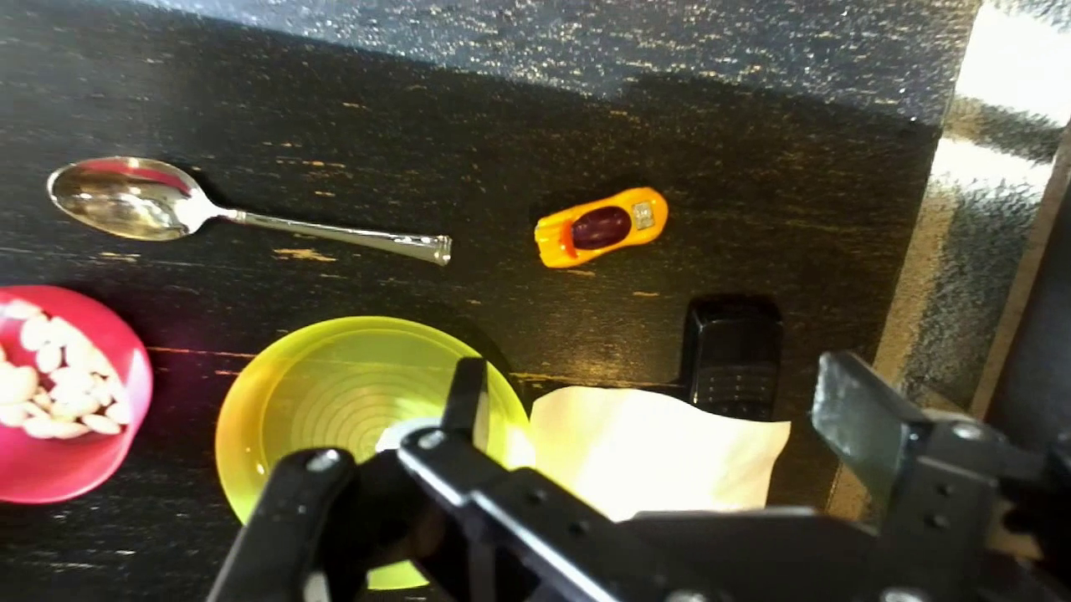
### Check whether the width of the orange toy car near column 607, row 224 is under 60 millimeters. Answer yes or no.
yes

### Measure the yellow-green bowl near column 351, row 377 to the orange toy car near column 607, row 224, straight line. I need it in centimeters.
17.6 centimeters

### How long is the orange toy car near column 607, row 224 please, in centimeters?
7.5 centimeters

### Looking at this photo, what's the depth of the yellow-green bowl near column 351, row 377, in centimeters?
36.6 centimeters

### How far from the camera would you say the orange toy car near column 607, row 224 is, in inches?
12.9 inches

